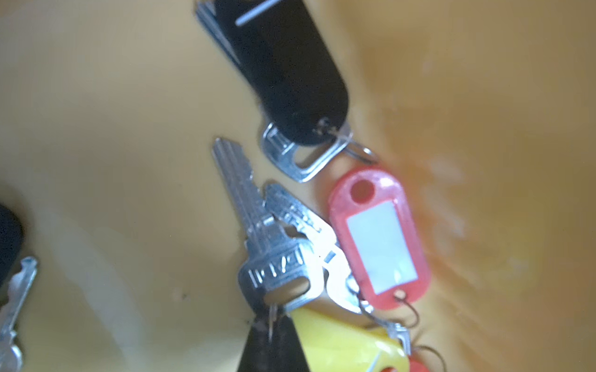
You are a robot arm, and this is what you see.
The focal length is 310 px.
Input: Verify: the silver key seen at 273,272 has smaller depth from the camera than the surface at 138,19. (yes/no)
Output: no
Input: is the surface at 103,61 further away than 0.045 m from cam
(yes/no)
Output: yes
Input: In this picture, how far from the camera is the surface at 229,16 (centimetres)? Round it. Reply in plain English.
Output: Seen from the camera, the surface at 229,16 lies at a depth of 7 cm.
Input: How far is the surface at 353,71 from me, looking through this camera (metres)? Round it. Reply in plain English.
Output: The surface at 353,71 has a depth from the camera of 0.09 m.
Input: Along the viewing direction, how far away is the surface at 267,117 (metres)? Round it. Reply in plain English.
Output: Relative to the camera, the surface at 267,117 sits at a depth of 0.09 m.
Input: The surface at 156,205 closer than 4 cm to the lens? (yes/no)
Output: no
